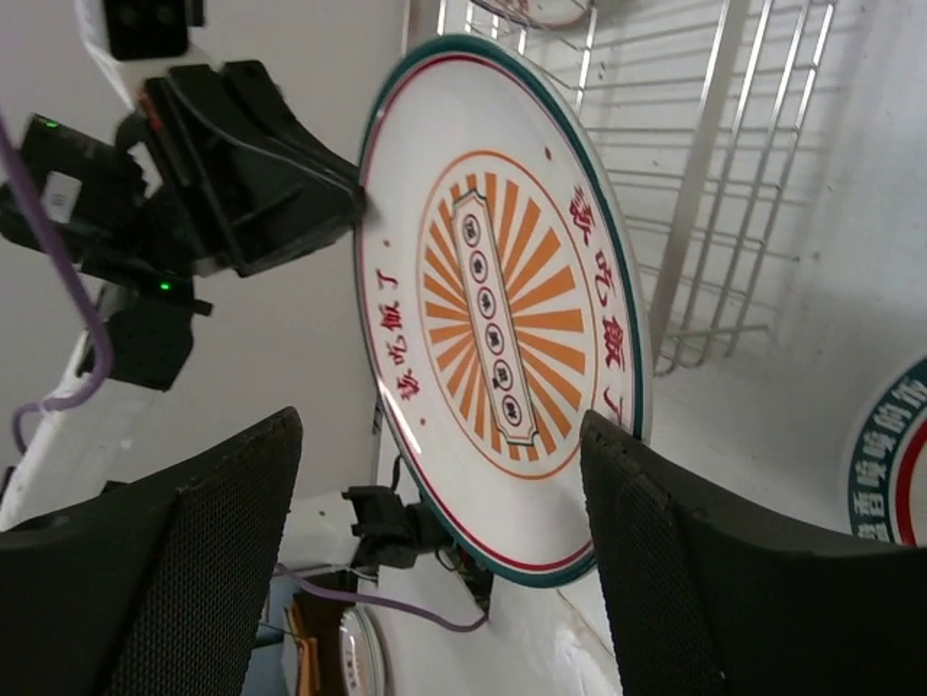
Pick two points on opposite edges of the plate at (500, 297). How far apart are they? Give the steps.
True size: about 16.0 cm
Edges: (445, 37), (560, 583)
Size in the image = sqrt((560 - 445)^2 + (583 - 37)^2) = 558 px
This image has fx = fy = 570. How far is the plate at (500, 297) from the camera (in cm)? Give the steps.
Distance from the camera = focal length * true size / size in the image = 570 * 16.0 / 558 = 16.3 cm
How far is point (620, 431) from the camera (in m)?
0.124
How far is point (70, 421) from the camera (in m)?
0.390
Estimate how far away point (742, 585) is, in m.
0.062
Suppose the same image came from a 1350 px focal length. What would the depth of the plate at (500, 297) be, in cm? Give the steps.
Distance from the camera = focal length * true size / size in the image = 1350 * 16.0 / 558 = 38.7 cm
